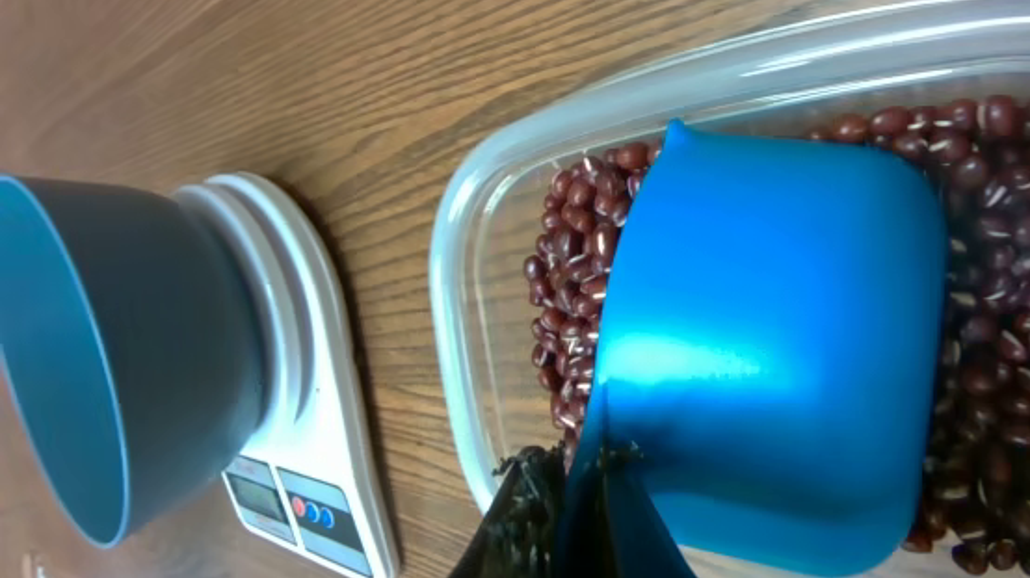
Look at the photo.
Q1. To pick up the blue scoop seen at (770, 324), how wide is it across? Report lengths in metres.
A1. roughly 0.052 m

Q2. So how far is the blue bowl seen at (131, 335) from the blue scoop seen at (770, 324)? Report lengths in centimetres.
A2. roughly 23.6 cm

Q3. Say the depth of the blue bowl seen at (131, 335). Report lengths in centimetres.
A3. roughly 21.9 cm

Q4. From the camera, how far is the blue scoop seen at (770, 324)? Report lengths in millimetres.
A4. roughly 88 mm

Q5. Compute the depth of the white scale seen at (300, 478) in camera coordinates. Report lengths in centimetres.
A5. roughly 32.2 cm

